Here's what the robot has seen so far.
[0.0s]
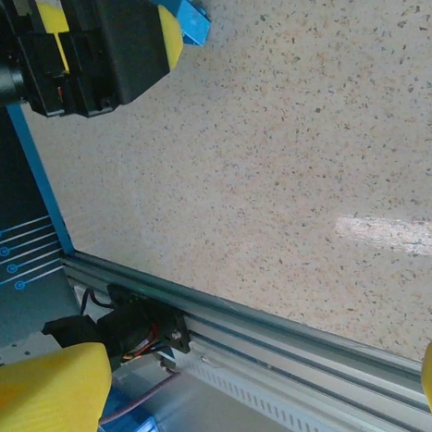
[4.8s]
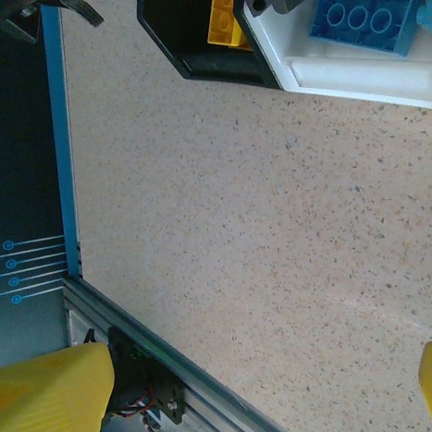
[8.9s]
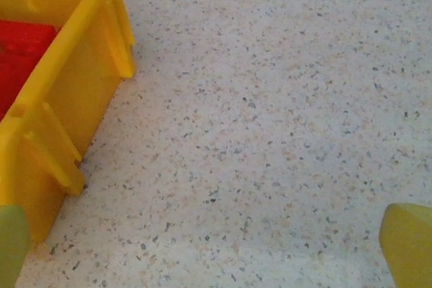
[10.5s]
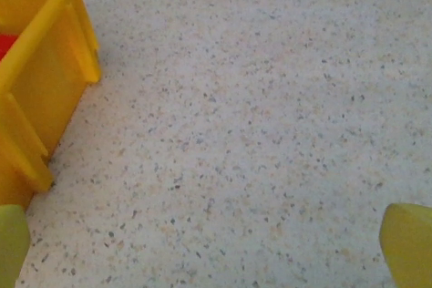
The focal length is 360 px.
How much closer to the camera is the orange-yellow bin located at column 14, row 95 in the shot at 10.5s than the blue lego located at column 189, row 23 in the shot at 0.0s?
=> 3.5 in
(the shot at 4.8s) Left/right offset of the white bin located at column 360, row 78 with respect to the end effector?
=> right by 2.2 in
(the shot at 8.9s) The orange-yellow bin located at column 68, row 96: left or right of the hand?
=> left
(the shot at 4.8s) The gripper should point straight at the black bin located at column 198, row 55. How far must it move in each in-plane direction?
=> left by 2.1 in and up by 2.6 in
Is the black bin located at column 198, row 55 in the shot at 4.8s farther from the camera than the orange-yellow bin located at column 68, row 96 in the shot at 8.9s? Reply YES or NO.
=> YES
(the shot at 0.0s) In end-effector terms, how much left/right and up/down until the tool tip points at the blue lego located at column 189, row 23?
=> left by 2.1 in and up by 3.5 in
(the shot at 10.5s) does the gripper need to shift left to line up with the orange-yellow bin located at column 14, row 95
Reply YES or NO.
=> YES
